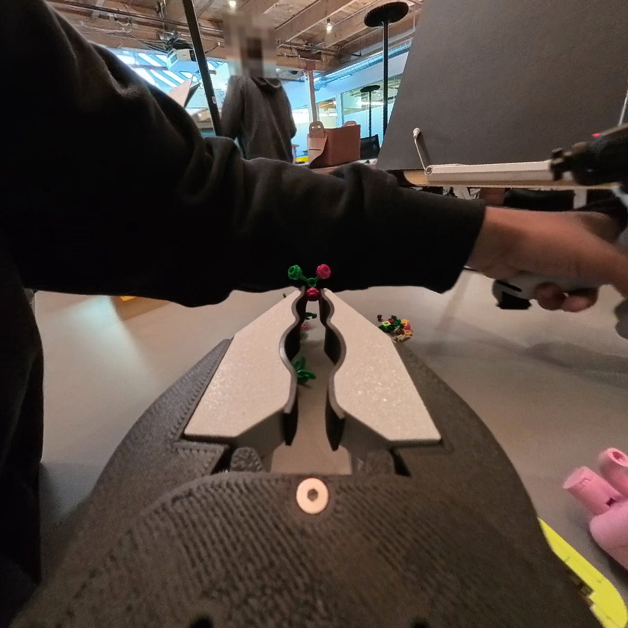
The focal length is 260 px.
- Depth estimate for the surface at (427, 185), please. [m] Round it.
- That's 0.42 m.
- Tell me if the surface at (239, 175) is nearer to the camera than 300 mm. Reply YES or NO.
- YES
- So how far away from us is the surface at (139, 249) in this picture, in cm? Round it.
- Somewhere near 18 cm.
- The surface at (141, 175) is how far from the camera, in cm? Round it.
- Maybe 17 cm.
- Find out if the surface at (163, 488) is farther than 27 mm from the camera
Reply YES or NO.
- YES
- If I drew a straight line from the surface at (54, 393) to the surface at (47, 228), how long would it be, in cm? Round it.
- About 21 cm, straight-line.
